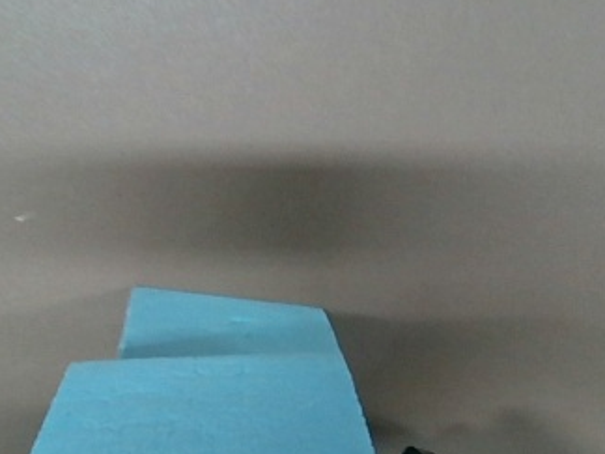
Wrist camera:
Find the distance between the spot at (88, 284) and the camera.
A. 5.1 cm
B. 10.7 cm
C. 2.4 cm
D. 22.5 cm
D. 22.5 cm
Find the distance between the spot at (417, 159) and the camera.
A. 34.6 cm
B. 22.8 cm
B. 22.8 cm
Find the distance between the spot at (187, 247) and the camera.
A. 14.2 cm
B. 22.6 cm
B. 22.6 cm
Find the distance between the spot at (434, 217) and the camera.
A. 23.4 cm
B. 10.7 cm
A. 23.4 cm
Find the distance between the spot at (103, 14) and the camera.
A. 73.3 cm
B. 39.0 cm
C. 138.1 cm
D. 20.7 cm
D. 20.7 cm
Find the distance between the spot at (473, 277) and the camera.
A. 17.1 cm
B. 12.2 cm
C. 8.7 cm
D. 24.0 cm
D. 24.0 cm
